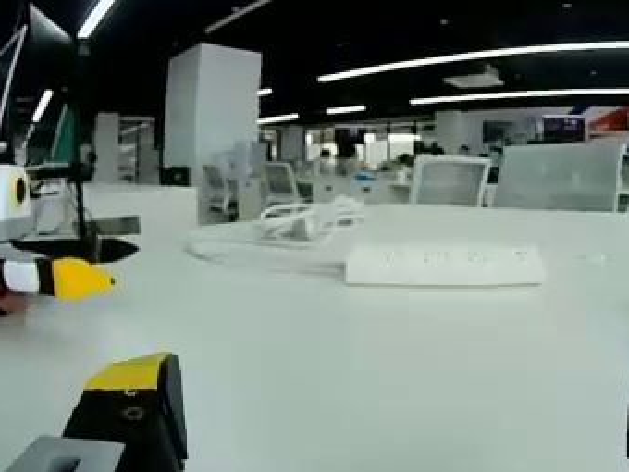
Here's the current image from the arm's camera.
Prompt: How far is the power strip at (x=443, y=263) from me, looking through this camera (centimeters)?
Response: 37.8cm.

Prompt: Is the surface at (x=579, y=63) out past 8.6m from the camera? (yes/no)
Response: no

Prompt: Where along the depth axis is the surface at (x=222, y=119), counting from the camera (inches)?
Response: Its depth is about 186.5in.

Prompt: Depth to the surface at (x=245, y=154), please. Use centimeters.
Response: About 414.8cm from the camera.

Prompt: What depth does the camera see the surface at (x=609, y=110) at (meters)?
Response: It's about 3.484m away.

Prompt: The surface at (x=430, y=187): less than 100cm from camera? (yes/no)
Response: no

